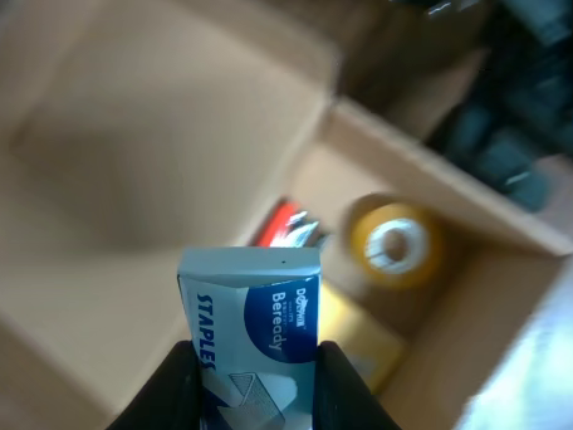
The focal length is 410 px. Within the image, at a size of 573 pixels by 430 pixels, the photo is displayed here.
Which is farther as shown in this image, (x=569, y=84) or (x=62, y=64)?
(x=62, y=64)

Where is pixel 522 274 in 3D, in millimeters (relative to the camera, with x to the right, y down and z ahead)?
(122, 31, 220)

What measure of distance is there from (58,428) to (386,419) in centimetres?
33.5

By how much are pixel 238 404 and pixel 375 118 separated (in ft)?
0.808

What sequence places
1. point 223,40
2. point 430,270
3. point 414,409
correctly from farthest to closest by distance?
point 430,270
point 414,409
point 223,40

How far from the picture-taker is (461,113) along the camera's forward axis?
0.625ft

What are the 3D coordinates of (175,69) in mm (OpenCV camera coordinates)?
(-55, -72, 199)

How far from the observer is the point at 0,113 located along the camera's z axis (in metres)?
0.197

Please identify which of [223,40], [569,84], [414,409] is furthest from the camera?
[414,409]

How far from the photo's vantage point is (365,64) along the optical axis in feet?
0.971

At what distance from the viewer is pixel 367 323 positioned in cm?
28.4

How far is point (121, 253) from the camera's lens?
20.1 cm

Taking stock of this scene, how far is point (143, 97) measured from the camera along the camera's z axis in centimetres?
20.0

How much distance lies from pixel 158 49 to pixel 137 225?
8.9cm

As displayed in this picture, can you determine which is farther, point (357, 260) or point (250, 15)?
point (357, 260)

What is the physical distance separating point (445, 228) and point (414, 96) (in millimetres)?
95

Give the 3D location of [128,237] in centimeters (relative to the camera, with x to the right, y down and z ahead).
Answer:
(-8.0, 1.1, 20.1)

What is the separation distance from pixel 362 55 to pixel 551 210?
6.61 inches

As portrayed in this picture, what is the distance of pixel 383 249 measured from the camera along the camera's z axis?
0.910ft

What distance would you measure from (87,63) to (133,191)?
0.235 ft

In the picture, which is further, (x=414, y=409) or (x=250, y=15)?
(x=414, y=409)

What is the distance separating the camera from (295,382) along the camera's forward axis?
0.285ft

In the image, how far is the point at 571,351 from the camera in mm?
293
